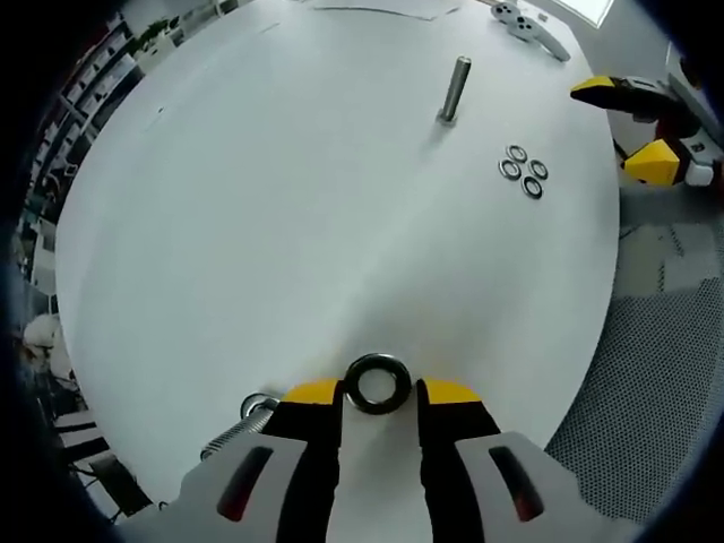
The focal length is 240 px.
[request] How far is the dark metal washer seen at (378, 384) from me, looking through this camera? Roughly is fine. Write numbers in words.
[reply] Twelve centimetres
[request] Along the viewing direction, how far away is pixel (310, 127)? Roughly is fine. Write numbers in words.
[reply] Fifteen centimetres
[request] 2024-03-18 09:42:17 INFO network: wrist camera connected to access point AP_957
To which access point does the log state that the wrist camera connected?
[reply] The wrist camera connected to access point AP_957.
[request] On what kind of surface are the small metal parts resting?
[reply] A smooth white tabletop
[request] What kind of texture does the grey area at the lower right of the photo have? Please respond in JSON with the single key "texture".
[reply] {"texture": "mesh-like"}
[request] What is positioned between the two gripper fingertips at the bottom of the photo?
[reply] A dark metal ring
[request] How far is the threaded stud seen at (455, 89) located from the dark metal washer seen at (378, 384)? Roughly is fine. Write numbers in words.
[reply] Nineteen centimetres
